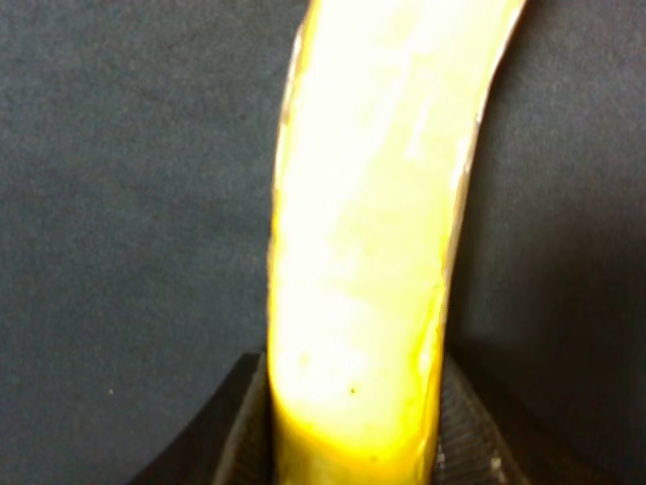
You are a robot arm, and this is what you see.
**Range to the banana near (368,254)? Tell me briefly.**
Depth: 0.098 metres.

**Between the spot at pixel (549,293) and the spot at pixel (363,290), which is nearer the lens? Tell me briefly.**
The spot at pixel (363,290), it seems.

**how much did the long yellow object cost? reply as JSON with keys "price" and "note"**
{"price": null, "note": "can't tell the price from a photo"}

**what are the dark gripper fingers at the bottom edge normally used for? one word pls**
Grasping

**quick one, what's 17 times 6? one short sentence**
17 times 6 is 102.

**If you stretched a string from the spot at pixel (424,234) straight to the banana near (368,254), how long would it be? Tell me briefly.**
Roughly 0.010 metres in a straight line.

**In terms of distance from the camera, does the spot at pixel (424,234) exceed the spot at pixel (568,162)? True or false?**
False

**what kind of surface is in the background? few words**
plain, dark grey surface

